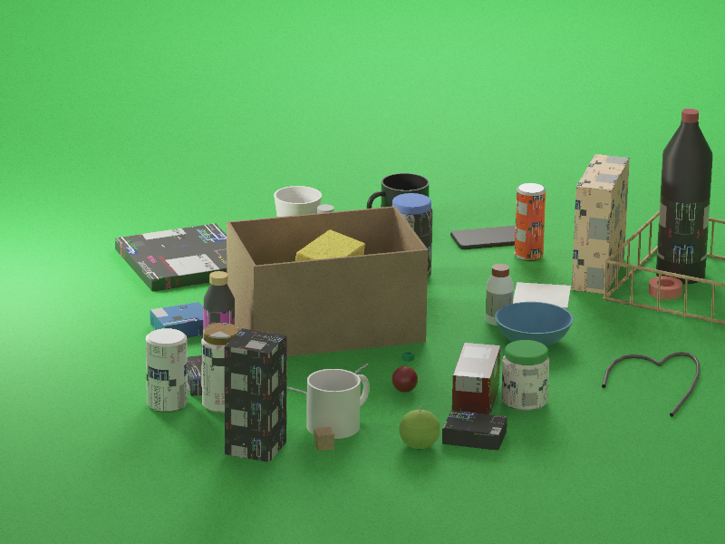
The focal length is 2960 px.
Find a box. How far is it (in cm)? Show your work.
Location: (255, 394)
Opposite edges: (254, 459), (255, 331)
Size in the image = sqrt((255 - 254)^2 + (459 - 331)^2) = 128 px
Real size ≈ 20.0 cm
Distance = focal length * real size / size in the image = 2960 * 20.0 / 128 = 462.5 cm
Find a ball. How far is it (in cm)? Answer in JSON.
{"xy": [404, 379], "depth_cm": 480.8}
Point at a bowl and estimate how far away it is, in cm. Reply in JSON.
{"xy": [534, 322], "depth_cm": 505.8}
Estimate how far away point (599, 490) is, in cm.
452.7
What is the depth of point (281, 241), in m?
5.09
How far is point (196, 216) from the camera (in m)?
5.51
